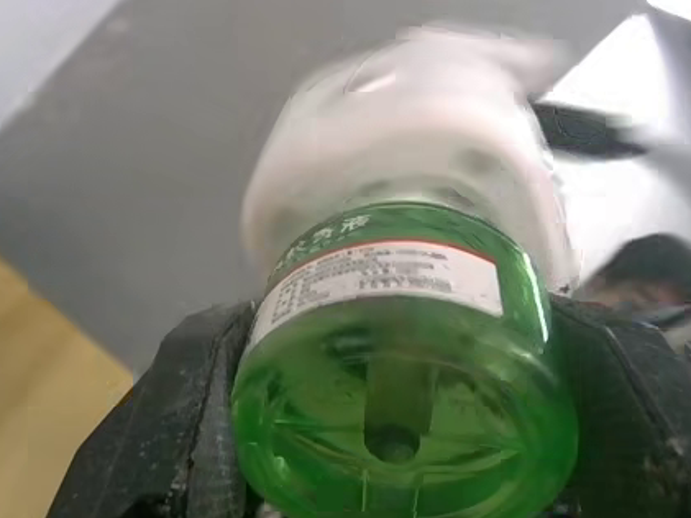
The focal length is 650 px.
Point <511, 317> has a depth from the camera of 3 inches.
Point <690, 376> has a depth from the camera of 3 inches.
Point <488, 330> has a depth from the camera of 3 inches.
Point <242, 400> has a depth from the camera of 3 inches.
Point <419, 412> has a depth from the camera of 3 inches.
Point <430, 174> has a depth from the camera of 4 inches.
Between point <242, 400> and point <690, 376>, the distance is 2 inches.
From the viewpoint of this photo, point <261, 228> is 4 inches away.
